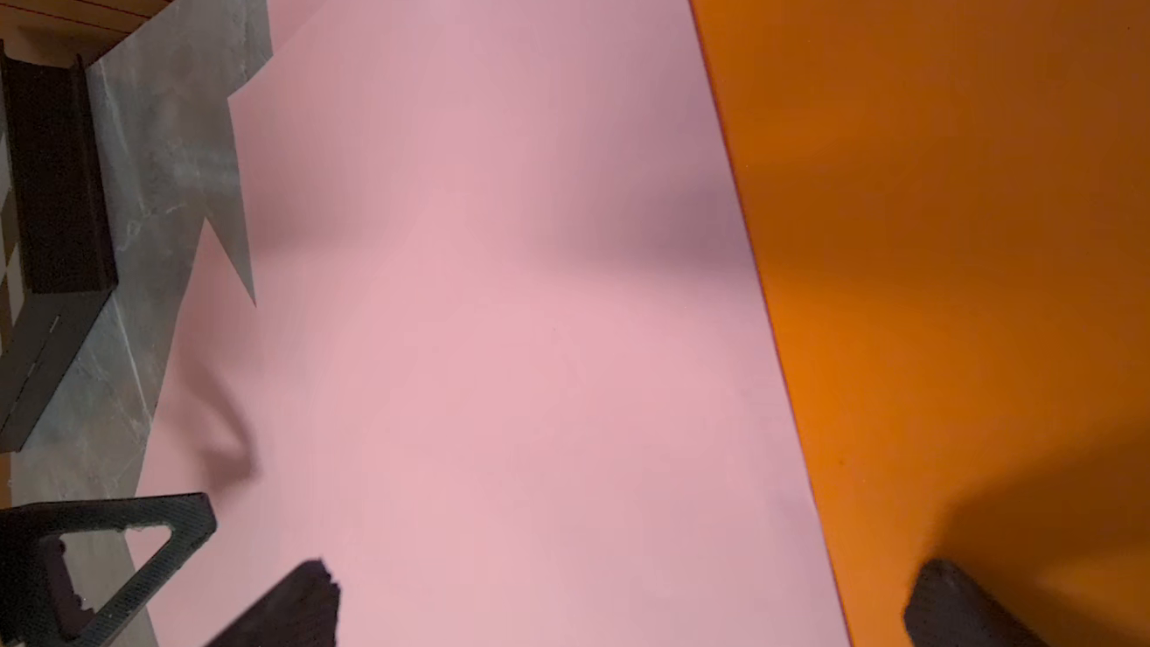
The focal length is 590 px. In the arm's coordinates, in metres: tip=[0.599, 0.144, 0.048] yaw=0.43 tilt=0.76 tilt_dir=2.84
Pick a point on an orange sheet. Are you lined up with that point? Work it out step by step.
Orange sheet: pixel (1121, 154)
Spot straight below the gripper: (723, 519)
Offset right in the picture ~ 0.065 m
Offset up in the picture ~ 0.065 m
Picture right, in the arm's axes = (cos(yaw), sin(yaw)) = (cos(0.43), sin(0.43)) = (0.909, 0.417)
Picture up, in the arm's axes = (-sin(yaw), cos(yaw)) = (-0.417, 0.909)
Move = offset right * picture right + offset up * picture up = 0.065 * (0.909, 0.417) + 0.065 * (-0.417, 0.909) = (0.032, 0.086) m
New position = tip + move = (0.599, 0.144) + (0.032, 0.086) = (0.631, 0.230) m
Distance to move = sqrt(0.032**2 + 0.086**2) = 0.092 m
Lined up (within 0.02 m)? 0.092 >= 0.02, so no
